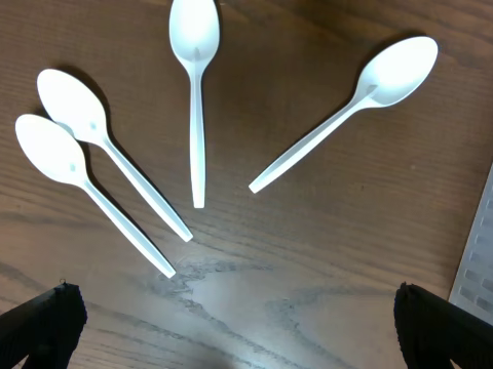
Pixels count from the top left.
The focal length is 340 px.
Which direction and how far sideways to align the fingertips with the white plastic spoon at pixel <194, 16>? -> 2.9 cm to the left
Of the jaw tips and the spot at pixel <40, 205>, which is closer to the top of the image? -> The spot at pixel <40, 205>
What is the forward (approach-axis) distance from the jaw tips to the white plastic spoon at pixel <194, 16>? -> Around 20.3 cm
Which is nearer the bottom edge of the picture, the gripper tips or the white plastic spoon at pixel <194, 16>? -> The gripper tips
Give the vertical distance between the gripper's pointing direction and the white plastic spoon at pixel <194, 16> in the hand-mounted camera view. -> 7.6 cm up
